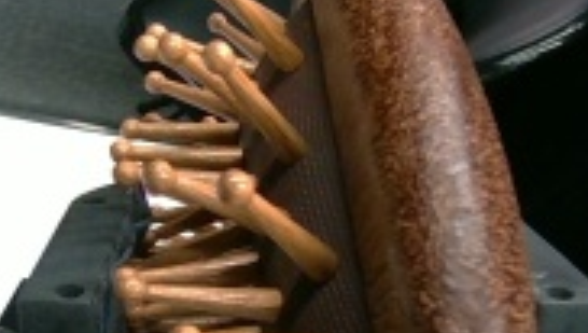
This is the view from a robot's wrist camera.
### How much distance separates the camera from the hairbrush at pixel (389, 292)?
Around 2.6 in.

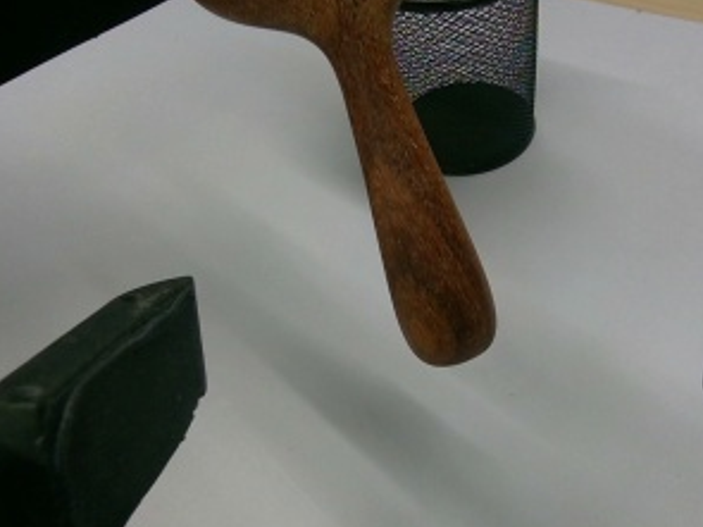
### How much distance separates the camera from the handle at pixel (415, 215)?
Around 5.7 in.

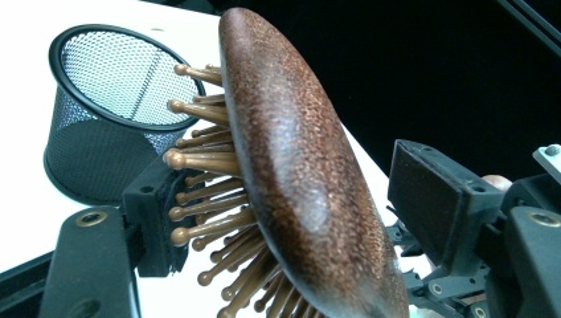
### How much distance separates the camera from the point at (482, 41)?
Around 37.9 in.

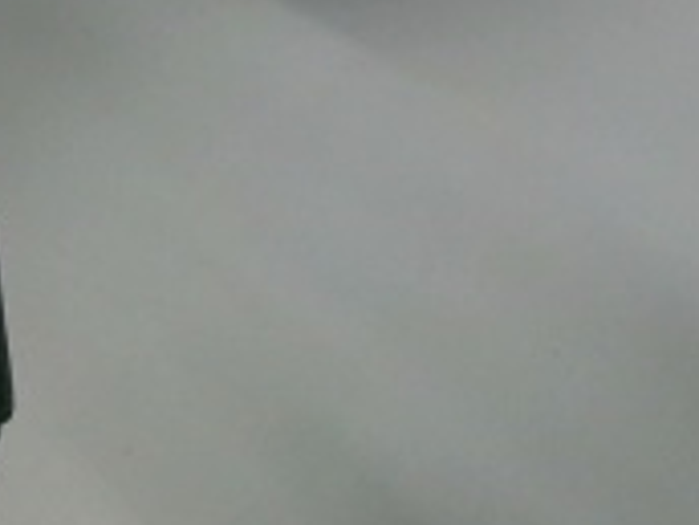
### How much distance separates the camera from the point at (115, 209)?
Around 8.5 in.

